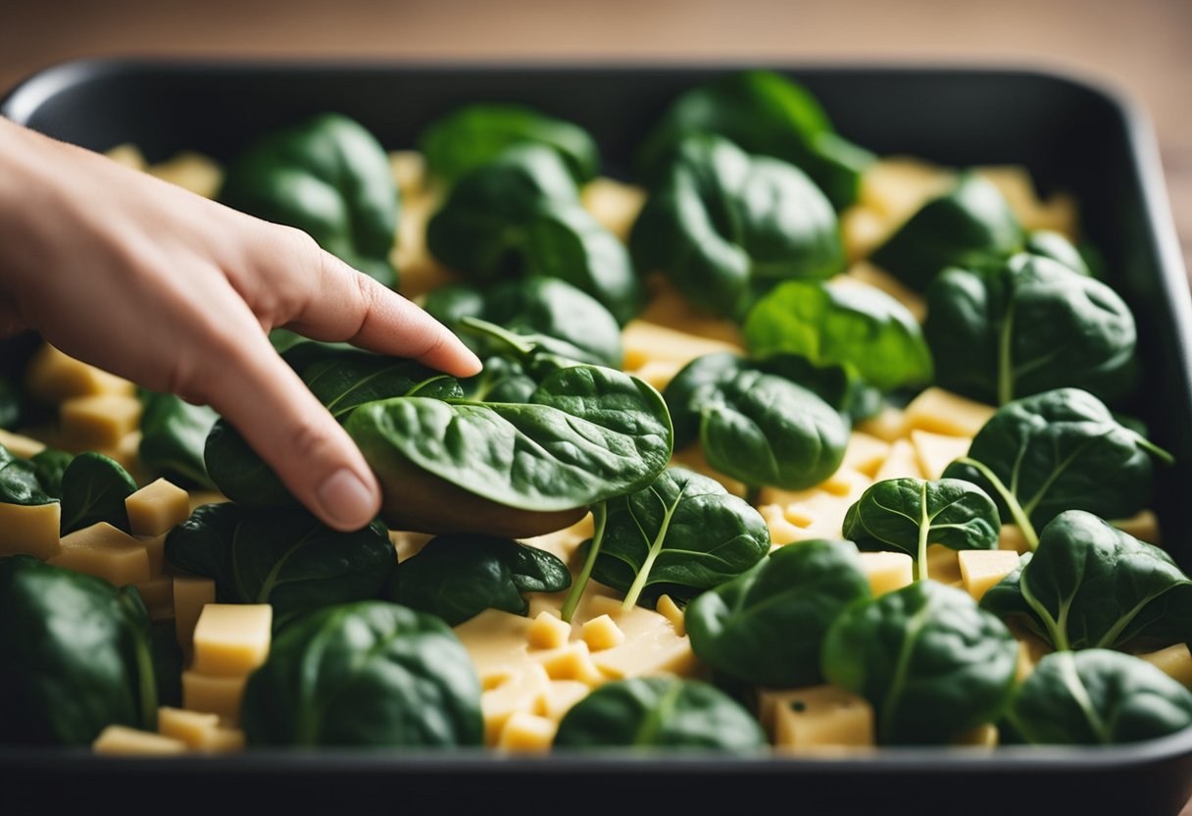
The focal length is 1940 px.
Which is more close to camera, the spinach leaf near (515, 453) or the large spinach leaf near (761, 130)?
The spinach leaf
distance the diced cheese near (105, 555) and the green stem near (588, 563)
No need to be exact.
Approx. 10 centimeters
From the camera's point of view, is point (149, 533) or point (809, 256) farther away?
Point (809, 256)
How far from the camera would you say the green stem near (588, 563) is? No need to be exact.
Approx. 41 centimeters
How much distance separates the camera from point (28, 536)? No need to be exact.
Approx. 40 centimeters
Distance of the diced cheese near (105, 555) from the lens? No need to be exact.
Approx. 40 centimeters
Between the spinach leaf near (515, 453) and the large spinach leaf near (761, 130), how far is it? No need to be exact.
Approx. 19 centimeters
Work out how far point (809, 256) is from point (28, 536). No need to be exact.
Approx. 21 centimeters
